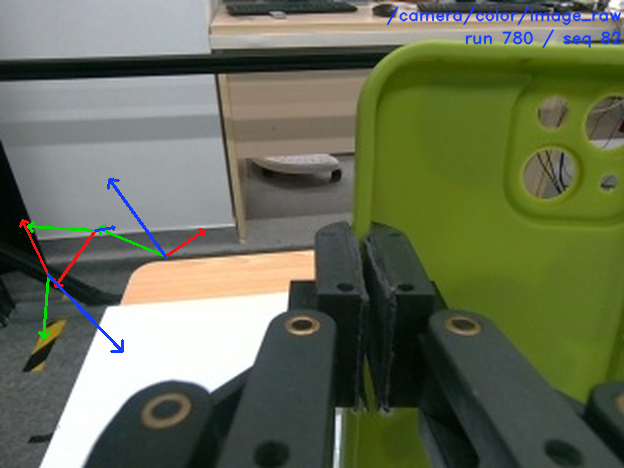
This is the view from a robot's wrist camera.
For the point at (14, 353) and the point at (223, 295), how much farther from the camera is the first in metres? 0.77m.
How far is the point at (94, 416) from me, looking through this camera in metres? 0.31m.
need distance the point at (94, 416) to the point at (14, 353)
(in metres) 1.17m.
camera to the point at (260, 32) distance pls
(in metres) 1.20m.
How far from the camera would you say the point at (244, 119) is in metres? 1.39m.
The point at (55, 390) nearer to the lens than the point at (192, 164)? Yes.
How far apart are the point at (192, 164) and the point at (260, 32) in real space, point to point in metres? 0.48m.
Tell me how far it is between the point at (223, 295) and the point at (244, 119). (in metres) 1.05m.
